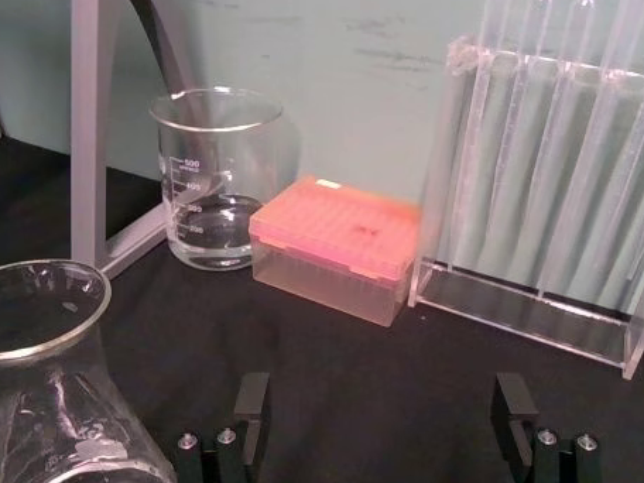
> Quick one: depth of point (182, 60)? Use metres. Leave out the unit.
0.422
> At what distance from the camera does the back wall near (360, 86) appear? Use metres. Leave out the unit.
0.411
